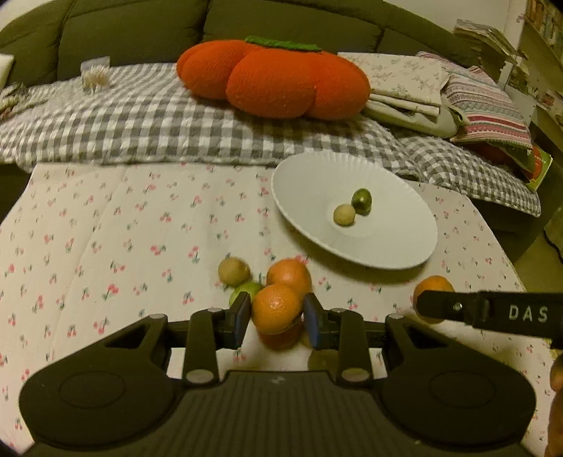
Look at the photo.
the point at x=505, y=218 or the point at x=242, y=238 farther away: the point at x=505, y=218
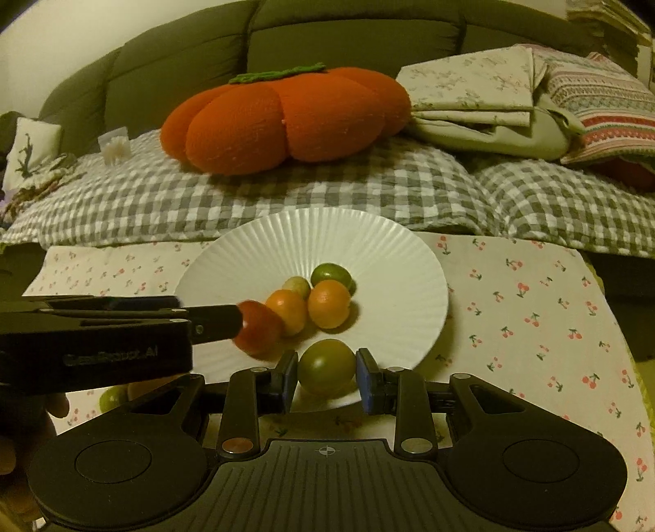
the point at x=247, y=217 or the point at x=338, y=417 farther away: the point at x=247, y=217
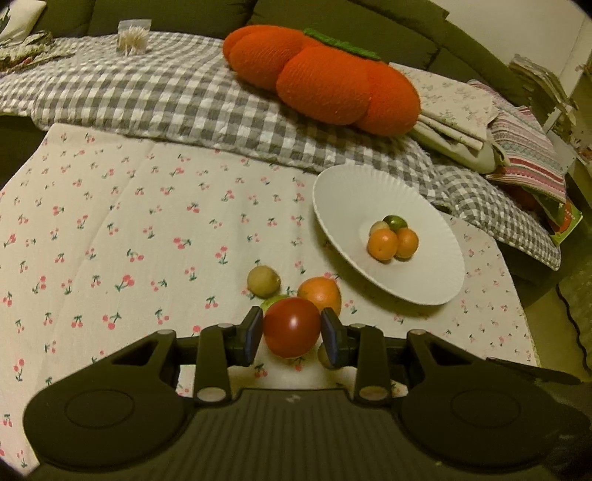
the point at x=158, y=57 or the point at x=474, y=129 farther away: the point at x=474, y=129
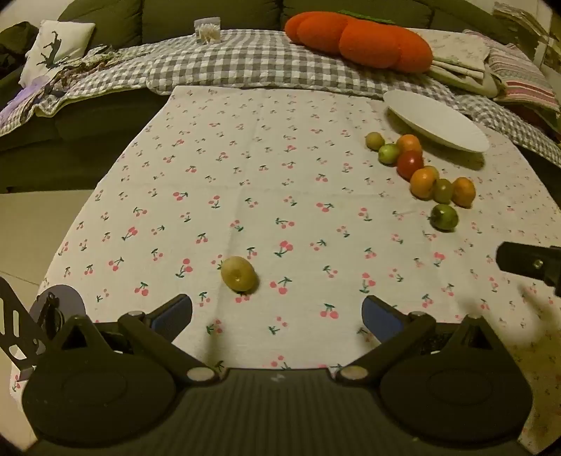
the point at x=432, y=192 or the point at x=366, y=139 farther away: the point at x=366, y=139
